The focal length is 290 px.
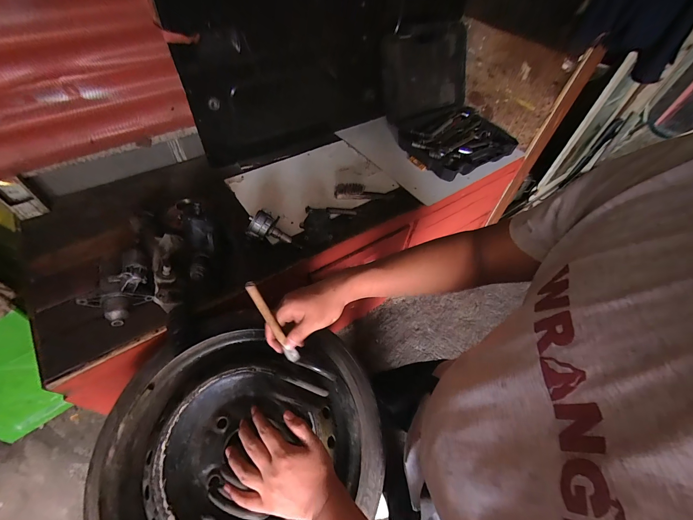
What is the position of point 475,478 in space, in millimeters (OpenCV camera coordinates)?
(122, 205, 275)

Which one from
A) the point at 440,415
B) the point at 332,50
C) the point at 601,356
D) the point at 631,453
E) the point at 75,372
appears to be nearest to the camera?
the point at 631,453

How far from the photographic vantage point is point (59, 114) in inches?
30.13

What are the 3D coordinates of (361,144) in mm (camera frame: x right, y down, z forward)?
(60, -473, 1197)

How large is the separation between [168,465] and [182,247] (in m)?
0.51

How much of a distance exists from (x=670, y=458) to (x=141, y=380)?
0.77 m

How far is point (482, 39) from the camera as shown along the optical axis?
1183 mm

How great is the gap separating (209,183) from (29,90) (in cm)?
44.4

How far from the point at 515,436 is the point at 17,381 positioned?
136.7 cm

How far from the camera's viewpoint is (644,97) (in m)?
1.68

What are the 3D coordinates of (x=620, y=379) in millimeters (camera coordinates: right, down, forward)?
(168, 73, 179)

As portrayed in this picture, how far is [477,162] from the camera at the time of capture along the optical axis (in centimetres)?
109.3

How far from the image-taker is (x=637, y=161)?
0.776 feet

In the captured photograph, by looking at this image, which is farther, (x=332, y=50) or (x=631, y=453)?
(x=332, y=50)

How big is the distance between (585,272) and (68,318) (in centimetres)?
100.1

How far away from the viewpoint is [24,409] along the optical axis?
98.7 cm

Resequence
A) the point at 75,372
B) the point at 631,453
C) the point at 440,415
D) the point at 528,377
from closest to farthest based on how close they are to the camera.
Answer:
the point at 631,453 → the point at 528,377 → the point at 440,415 → the point at 75,372

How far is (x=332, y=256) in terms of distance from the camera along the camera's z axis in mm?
929

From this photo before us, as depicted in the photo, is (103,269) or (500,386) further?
(103,269)

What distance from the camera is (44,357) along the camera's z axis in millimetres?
666

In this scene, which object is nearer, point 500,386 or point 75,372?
point 500,386

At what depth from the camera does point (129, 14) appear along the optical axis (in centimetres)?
69.2

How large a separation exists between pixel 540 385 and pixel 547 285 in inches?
3.39
